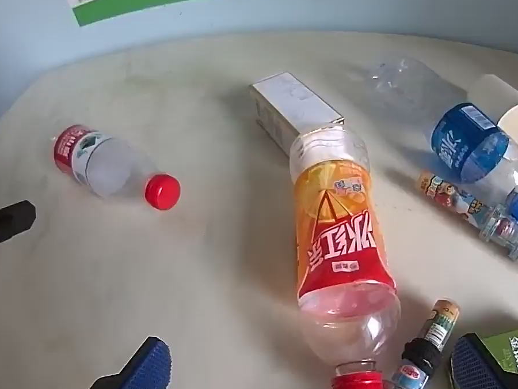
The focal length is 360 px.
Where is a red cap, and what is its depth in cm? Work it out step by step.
Location: (163, 190)
Edges: (156, 209), (168, 174)
Size in the image = √((168 - 156)² + (209 - 174)²) = 37 px
Physical size ≈ 3.3 cm
Depth = focal length × physical size / size in the image = 360 × 3.3 / 37 = 32.1 cm
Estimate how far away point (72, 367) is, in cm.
25.0
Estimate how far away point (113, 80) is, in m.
0.490
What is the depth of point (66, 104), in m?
0.471
